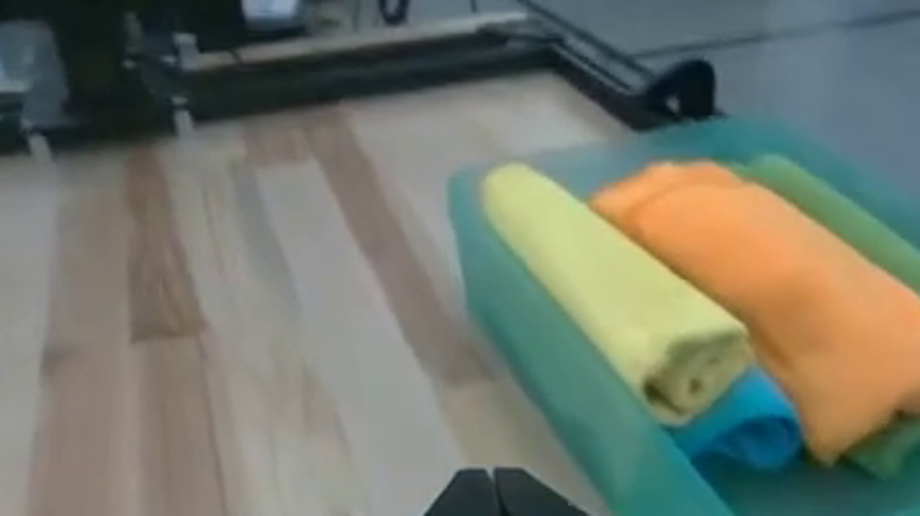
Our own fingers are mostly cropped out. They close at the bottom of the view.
[request] how far do the fingers have to go forward to get to the green towel at pixel column 777, row 173
[inches]
[reply] 12.7 inches.
[request] With respect to the gripper, is the blue towel at pixel column 743, row 432 located on the left or on the right?
[reply] Right.
[request] Figure out whether the orange towel at pixel column 875, row 355 lies left or right of the hand.
[reply] Right.
[request] What is the depth gap between the gripper fingertips and the orange towel at pixel column 875, row 355, along the approach direction only? [inches]
[reply] 7.6 inches.
